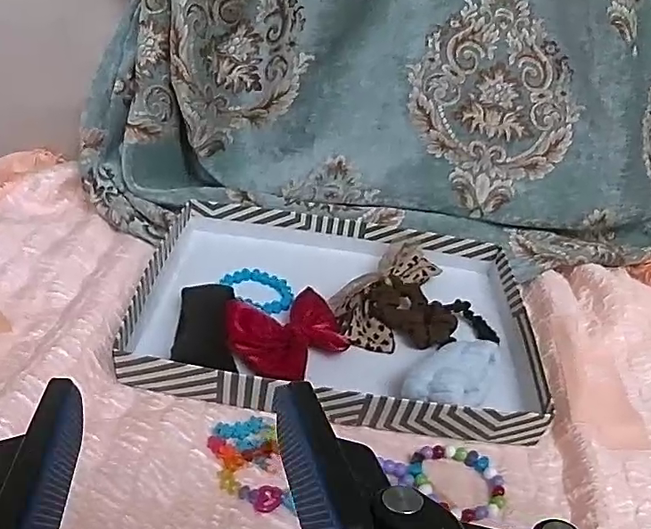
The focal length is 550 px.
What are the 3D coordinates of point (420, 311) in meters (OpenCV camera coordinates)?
(0.084, 0.040, 0.478)

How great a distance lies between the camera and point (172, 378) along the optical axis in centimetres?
37.1

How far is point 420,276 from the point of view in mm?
524

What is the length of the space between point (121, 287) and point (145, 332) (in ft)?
0.188

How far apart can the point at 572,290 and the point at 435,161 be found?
207mm

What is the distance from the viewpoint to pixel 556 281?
0.558 meters

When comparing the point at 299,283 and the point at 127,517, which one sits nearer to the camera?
the point at 127,517

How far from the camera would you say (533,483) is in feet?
1.194

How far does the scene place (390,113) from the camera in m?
0.600

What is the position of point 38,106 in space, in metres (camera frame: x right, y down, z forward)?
(-0.367, -0.213, 0.631)

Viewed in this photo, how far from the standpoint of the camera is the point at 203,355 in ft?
1.233

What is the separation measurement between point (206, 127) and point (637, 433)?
21.06 inches

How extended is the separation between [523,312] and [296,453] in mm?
419

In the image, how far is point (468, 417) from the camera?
37.5cm

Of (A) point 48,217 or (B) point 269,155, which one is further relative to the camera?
(B) point 269,155

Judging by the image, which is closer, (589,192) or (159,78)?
(159,78)

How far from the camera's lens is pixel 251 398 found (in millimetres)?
376

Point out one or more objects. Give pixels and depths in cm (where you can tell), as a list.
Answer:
- red bow [278,332]: 42.6 cm
- striped box [327,392]
- leopard bow [390,299]: 47.5 cm
- blue bead bracelet [260,290]
- pale blue scrunchie [457,375]: 38.5 cm
